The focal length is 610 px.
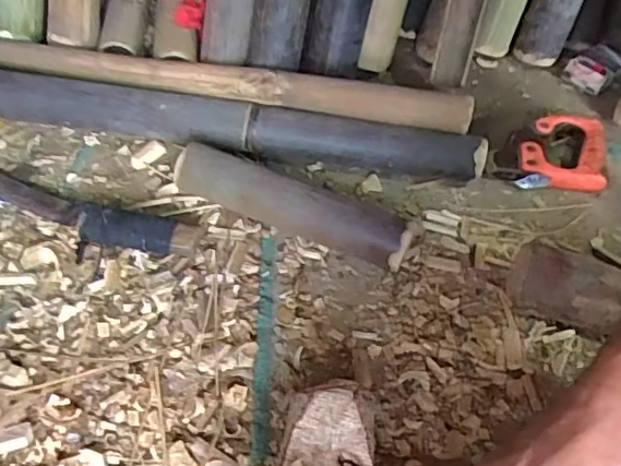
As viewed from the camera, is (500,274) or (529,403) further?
(500,274)

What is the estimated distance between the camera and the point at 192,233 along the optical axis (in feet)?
2.074

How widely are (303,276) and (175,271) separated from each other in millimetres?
135

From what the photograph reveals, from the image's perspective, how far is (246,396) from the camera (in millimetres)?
546

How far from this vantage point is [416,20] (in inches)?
34.61

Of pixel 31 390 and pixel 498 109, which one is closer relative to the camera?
pixel 31 390

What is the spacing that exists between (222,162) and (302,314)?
0.183m

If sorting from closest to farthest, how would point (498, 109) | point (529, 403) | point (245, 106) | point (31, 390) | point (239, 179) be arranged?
1. point (31, 390)
2. point (529, 403)
3. point (239, 179)
4. point (245, 106)
5. point (498, 109)

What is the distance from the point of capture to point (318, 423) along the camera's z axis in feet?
1.594

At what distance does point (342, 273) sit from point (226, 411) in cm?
19.8

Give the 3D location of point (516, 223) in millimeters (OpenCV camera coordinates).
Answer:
(239, -10, 717)

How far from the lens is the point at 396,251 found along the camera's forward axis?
627mm

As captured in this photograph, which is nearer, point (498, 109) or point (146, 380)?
point (146, 380)

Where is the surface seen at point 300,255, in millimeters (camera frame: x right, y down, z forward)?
(-11, 26, 665)

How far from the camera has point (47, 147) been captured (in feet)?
2.394

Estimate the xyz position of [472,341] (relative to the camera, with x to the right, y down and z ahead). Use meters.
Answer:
(0.163, 0.109, 0.610)

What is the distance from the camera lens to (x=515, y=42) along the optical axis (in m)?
0.921

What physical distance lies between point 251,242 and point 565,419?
0.424 m

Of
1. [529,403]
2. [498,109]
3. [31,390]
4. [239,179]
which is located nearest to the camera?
[31,390]

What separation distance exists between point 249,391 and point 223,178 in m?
0.225

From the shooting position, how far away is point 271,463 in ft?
1.676

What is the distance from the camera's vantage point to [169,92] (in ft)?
2.434

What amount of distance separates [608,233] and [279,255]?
1.265ft
